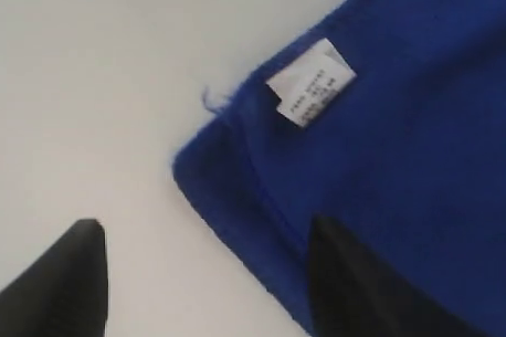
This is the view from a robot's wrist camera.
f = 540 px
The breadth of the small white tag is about 2.0 cm.
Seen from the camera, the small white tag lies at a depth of 19.8 cm.
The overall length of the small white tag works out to 3.0 cm.
